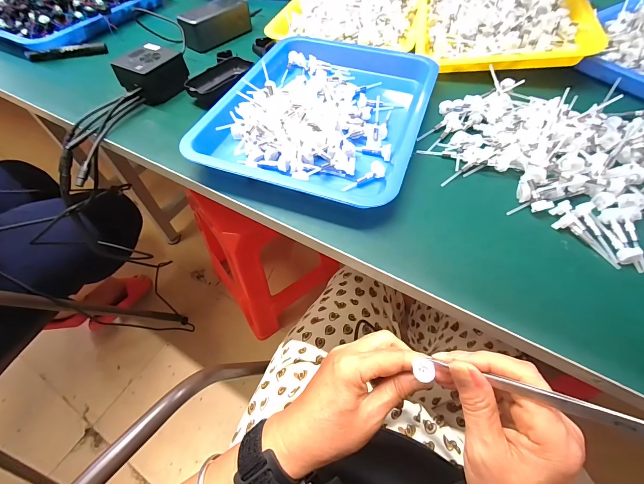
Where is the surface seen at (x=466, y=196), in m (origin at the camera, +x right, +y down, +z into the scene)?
(0.165, -0.051, 0.350)

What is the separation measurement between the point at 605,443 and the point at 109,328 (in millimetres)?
1465

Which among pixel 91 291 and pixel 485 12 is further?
pixel 91 291

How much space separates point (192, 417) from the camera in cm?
91.6

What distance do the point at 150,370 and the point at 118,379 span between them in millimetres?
112

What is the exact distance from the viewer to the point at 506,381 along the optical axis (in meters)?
0.20

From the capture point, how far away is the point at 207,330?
108.1 cm

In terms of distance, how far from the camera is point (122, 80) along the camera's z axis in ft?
1.53

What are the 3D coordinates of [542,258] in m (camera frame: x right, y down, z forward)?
(0.219, 0.016, 0.306)

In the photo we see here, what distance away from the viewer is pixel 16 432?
0.89 meters

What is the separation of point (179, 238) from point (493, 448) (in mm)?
1262

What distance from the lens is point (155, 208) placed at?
44.32 inches

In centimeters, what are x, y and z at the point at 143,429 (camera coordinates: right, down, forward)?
(-19.5, 20.4, 33.5)

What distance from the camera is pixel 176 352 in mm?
1001

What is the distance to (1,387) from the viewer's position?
2.959 feet

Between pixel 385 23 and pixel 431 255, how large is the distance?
46.3 cm

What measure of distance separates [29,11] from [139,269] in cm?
78.8

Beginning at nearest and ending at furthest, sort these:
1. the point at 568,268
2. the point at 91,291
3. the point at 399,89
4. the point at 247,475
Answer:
the point at 247,475 < the point at 568,268 < the point at 399,89 < the point at 91,291

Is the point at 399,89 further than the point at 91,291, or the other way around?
the point at 91,291

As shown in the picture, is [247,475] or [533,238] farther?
[533,238]

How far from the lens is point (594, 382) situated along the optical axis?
0.825 feet

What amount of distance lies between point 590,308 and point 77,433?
1.22 metres

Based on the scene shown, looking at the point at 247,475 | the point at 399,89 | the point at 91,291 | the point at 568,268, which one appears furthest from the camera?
the point at 91,291
